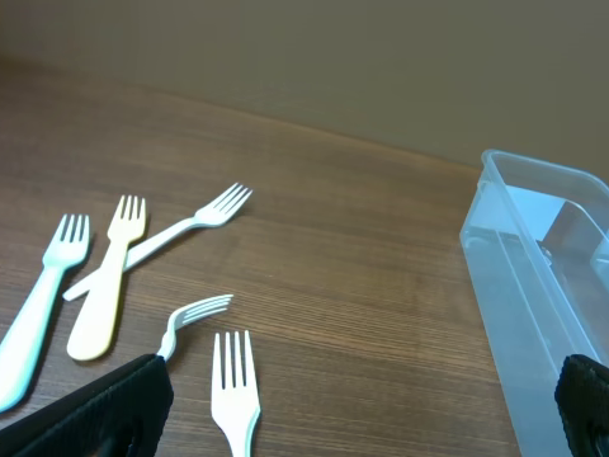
Q: Quick check: is the hand left or right of the white fork seen at (4, 381) in the frame?
a. left
b. right
A: b.
Q: Quick one: is the gripper right or left of the yellow plastic fork seen at (91, 335) in the frame?
a. left
b. right
A: b.
